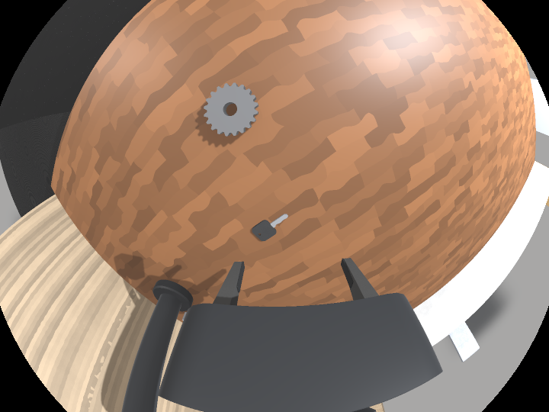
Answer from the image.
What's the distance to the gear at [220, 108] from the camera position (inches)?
about 6 inches
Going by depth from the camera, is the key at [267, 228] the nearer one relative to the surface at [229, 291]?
no
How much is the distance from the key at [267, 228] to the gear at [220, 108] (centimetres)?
about 16 centimetres
